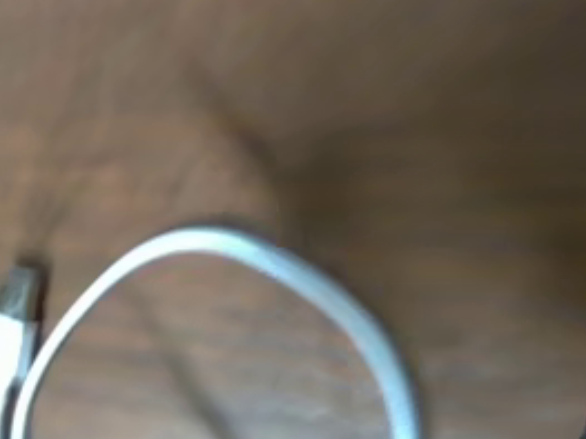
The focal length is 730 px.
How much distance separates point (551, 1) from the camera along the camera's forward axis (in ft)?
0.459

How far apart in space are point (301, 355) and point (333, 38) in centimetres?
6.6

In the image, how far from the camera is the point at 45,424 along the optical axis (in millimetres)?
170

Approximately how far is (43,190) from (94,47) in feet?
0.124

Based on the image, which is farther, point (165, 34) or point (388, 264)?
point (165, 34)

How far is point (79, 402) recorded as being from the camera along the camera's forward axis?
16.7cm

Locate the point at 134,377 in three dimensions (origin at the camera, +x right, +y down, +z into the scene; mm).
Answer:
(-37, 36, 163)

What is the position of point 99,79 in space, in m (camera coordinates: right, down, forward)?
(-0.048, -0.034, 0.172)

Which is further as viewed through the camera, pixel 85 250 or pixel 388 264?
pixel 85 250

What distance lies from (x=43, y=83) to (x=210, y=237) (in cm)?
6.2

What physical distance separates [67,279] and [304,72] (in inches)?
2.95

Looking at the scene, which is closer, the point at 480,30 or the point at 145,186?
the point at 480,30

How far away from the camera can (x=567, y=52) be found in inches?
5.45

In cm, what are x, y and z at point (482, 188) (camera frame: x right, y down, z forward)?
(3.5, -0.6, 14.1)

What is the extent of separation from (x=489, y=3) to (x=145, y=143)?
79 millimetres

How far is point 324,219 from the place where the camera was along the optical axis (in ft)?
0.496

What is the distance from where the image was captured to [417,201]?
0.476ft

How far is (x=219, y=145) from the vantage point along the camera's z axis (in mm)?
160

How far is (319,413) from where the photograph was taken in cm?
14.8

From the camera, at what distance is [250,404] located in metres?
0.153

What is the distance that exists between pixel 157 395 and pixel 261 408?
25mm
